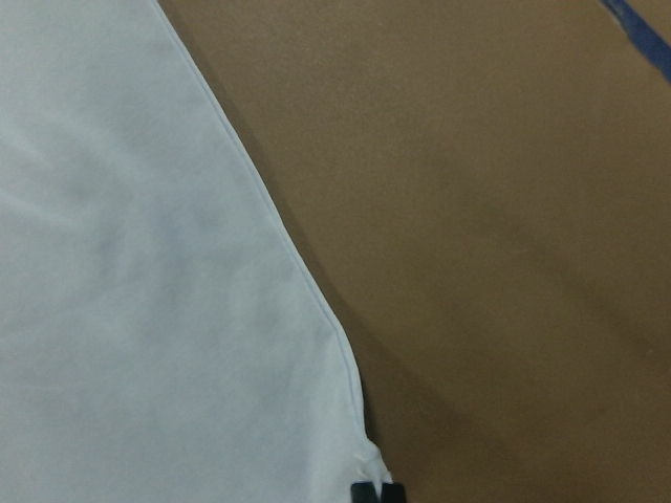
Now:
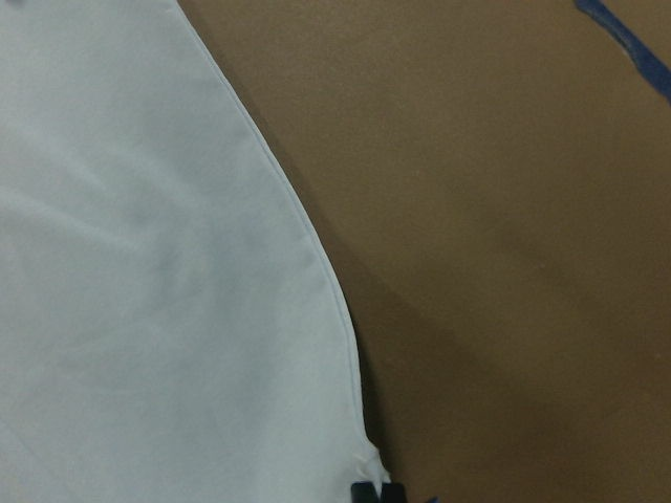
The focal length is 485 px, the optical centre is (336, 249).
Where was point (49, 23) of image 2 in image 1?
out of view
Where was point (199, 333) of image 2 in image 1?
[142, 323]
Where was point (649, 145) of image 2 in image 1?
[641, 120]
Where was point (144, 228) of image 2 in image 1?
[84, 205]
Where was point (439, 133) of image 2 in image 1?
[414, 104]
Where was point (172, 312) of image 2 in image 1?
[112, 299]
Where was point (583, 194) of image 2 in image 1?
[570, 172]
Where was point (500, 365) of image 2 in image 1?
[477, 359]
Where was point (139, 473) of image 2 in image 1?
[70, 480]
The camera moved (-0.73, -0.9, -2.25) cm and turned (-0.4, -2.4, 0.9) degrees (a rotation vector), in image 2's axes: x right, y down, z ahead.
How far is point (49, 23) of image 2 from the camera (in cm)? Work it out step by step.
Same point in image 1: out of view, so can't triangulate
Estimated depth ≈ 28.2 cm
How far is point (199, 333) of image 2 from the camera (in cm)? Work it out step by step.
Same point in image 1: (142, 323)
Lens distortion: small
With the camera's turn undone = (142, 323) rotated by (0.4, 2.4, -0.9) degrees = (167, 321)
Disparity in x = 167 - 199 = -32 px
Pixels from centre = 167 - 336 = -169 px
Depth = (focal length × move right - pixels from centre × move ahead) / disparity = (485 × (-0.73) - (-169) × (-2.25)) / (-32) = (-354.05 - 380.25) / (-32) = -734.3 / (-32) = 22.9 cm
